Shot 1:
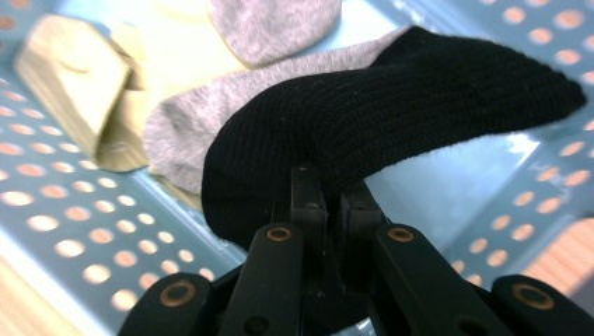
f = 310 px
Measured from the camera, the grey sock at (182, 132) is 15.4 centimeters away.
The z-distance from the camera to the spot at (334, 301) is 13.3 centimeters.
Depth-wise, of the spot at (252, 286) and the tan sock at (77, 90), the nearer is the spot at (252, 286).
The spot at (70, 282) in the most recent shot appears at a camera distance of 11.0 centimeters.
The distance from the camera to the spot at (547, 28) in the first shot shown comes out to 13.0 centimeters.
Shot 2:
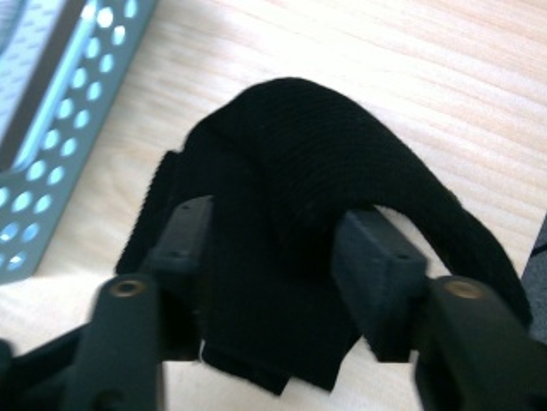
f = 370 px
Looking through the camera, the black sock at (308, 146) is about 14.3 centimeters away.
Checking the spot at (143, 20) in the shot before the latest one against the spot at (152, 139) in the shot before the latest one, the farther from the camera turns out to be the spot at (143, 20) in the shot before the latest one.
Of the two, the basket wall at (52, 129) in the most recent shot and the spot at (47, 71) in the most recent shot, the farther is the basket wall at (52, 129) in the most recent shot.
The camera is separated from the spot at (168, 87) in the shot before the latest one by 17.4 centimeters.
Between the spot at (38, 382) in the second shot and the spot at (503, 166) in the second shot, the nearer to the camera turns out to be the spot at (38, 382) in the second shot.
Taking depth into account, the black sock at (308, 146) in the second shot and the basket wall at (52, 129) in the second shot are 11.0 centimeters apart.
